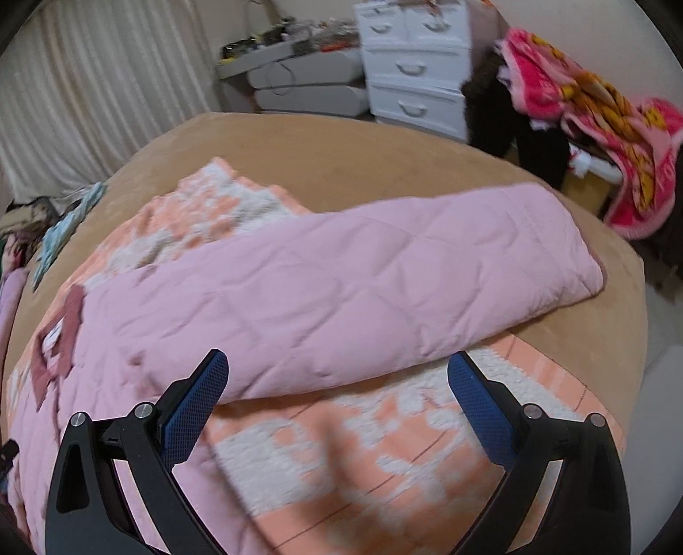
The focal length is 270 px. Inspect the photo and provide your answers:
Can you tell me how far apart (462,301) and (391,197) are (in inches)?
6.48

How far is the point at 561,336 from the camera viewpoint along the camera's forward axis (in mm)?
158

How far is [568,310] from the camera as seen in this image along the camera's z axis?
6.64 inches

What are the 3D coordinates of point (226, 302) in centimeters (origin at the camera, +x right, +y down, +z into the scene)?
(-8.5, 1.8, 18.8)

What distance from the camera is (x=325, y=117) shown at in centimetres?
53.3

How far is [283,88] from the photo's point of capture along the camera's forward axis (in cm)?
139.7

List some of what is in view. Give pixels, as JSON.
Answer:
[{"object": "bright pink towel", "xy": [605, 120]}]

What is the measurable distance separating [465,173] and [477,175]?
0.053 feet

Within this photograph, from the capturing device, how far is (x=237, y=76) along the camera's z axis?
188.6 centimetres

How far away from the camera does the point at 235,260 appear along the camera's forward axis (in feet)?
0.734

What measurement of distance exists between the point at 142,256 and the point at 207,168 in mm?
259

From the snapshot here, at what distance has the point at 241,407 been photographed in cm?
17.3

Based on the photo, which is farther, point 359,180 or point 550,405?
point 359,180

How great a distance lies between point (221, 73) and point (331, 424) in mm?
2789

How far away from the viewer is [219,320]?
0.583 feet

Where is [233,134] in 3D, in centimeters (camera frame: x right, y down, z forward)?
(-29.4, -38.8, 62.3)

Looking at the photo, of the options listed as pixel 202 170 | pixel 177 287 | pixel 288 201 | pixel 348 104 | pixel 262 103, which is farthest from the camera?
pixel 262 103

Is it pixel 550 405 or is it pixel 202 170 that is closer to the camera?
pixel 550 405
